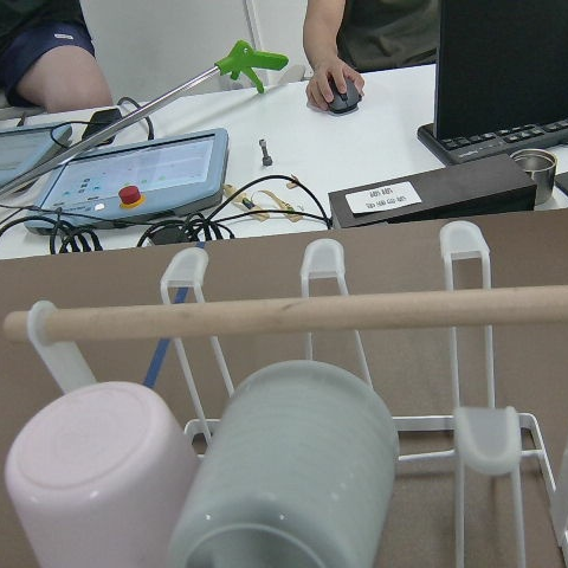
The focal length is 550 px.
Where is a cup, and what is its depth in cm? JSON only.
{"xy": [536, 162], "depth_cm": 70.5}
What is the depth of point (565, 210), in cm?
51.0
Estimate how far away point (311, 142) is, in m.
0.923
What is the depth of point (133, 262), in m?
0.552
